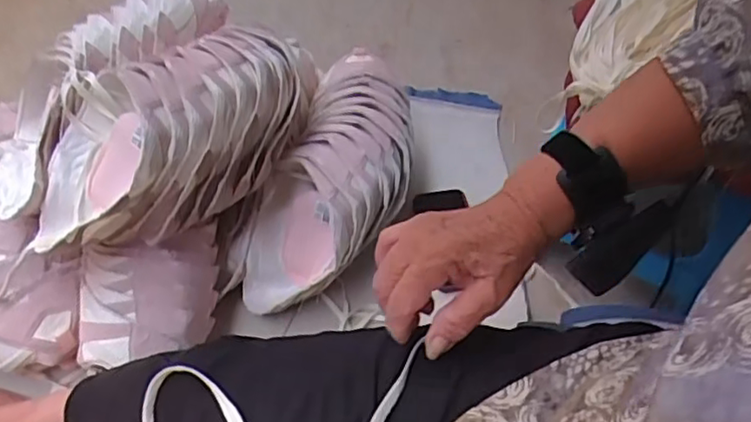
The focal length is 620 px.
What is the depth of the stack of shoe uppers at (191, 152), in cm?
70.8
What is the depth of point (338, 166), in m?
0.79
